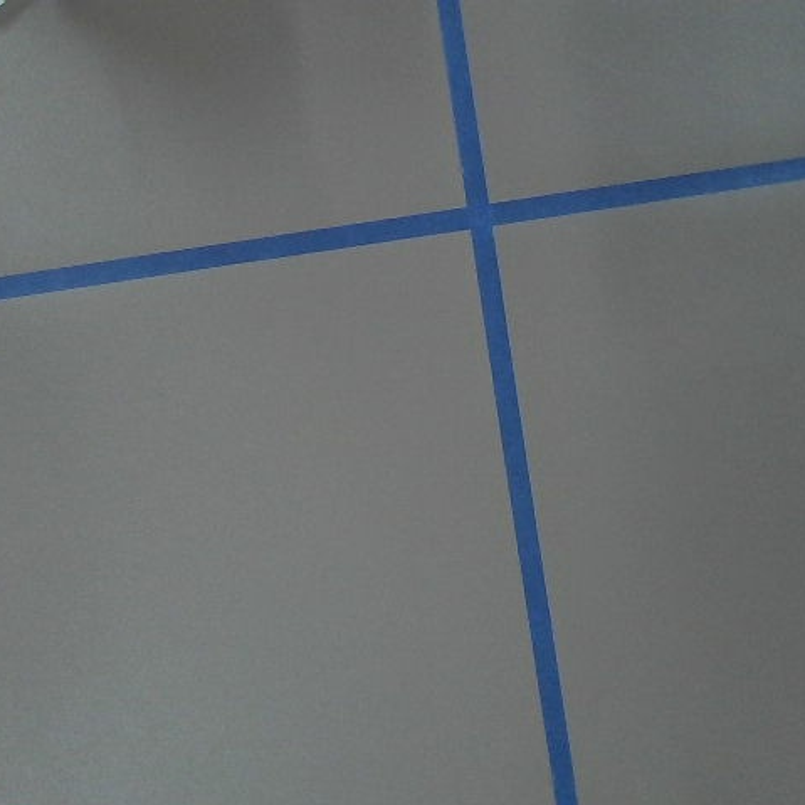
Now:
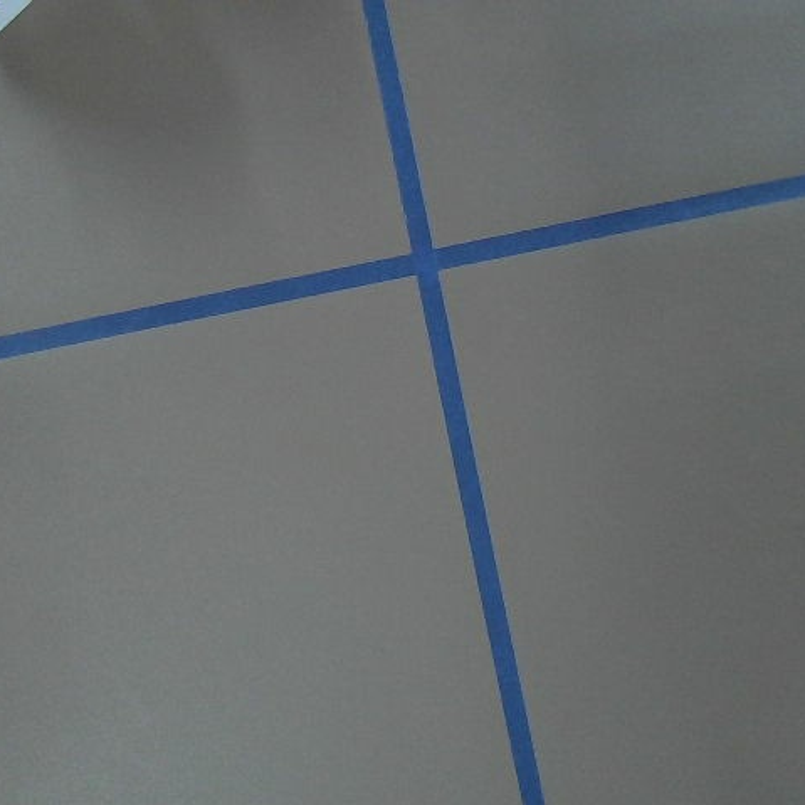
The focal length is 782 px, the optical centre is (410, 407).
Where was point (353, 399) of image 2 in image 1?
[399, 353]
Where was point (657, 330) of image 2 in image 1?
[713, 298]
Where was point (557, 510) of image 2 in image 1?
[600, 476]
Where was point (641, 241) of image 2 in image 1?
[701, 206]
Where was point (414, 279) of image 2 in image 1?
[468, 234]
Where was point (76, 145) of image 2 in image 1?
[128, 78]
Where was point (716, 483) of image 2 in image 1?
[764, 457]
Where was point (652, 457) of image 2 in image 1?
[700, 428]
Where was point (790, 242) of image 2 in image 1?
out of view
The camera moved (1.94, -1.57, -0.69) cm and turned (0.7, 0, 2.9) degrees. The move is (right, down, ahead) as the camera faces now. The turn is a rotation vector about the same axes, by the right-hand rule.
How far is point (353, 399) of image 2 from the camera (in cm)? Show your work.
In image 1: (399, 353)
Lens distortion: small
Without the rotation = (399, 353) rotated by (-0.7, 0, -2.9) degrees = (397, 363)
Parallax in x = 397 - 353 = 44 px
Pixels from centre = 397 - 410 = -13 px
Depth = (focal length × move right - pixels from centre × move ahead) / parallax = (782 × 1.94 - (-13) × (-0.69)) / 44 = (1517.08 - 8.97) / 44 = 1508.11 / 44 = 34.3 cm
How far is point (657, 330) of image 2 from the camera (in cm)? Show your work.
In image 1: (713, 298)
Lens distortion: small
Without the rotation = (713, 298) rotated by (-0.7, 0, -2.9) degrees = (707, 293)
Parallax in x = 707 - 657 = 50 px
Pixels from centre = 707 - 410 = 297 px
Depth = (focal length × move right - pixels from centre × move ahead) / parallax = (782 × 1.94 - 297 × (-0.69)) / 50 = (1517.08 - (-204.93)) / 50 = 1722.01 / 50 = 34.4 cm
